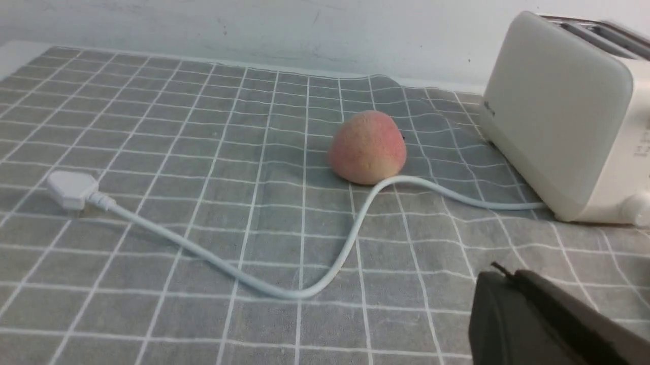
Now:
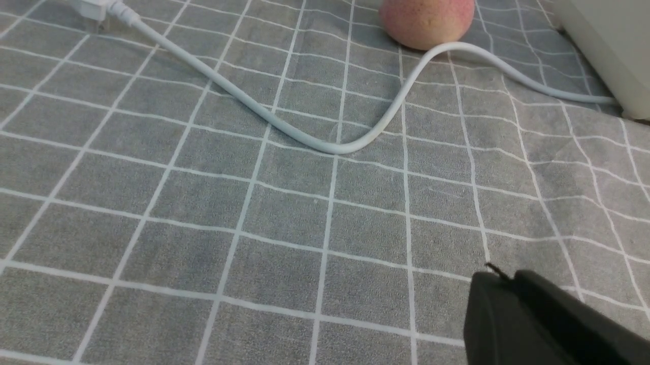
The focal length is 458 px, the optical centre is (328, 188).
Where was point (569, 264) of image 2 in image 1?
out of view
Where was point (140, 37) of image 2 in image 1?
[117, 216]
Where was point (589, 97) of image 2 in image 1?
[523, 204]
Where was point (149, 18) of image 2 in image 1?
[123, 195]
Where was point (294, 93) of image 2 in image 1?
[258, 244]
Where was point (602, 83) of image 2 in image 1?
[532, 190]
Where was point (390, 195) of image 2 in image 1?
[352, 333]
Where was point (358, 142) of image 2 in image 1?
[319, 284]
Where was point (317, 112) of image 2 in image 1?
[279, 260]
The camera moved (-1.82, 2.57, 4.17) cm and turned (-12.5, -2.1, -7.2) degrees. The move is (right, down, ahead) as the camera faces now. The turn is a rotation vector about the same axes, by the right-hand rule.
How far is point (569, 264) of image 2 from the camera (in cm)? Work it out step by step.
Match in image 1: out of view, so can't triangulate
Depth by eye ≈ 27.6 cm
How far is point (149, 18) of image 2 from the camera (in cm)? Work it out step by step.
Match in image 1: (123, 195)
Lens distortion: small
Without the rotation = (123, 195) rotated by (12.5, 2.1, 7.2) degrees = (145, 69)
Shift in y = 69 - 18 = 51 px
Pixels from centre = 69 - 188 = -119 px
Depth = (focal length × move down - pixels from centre × move ahead) / shift = (458 × 2.57 - (-119) × 4.17) / 51 = (1177.06 - (-496.23)) / 51 = 1673.29 / 51 = 32.8 cm
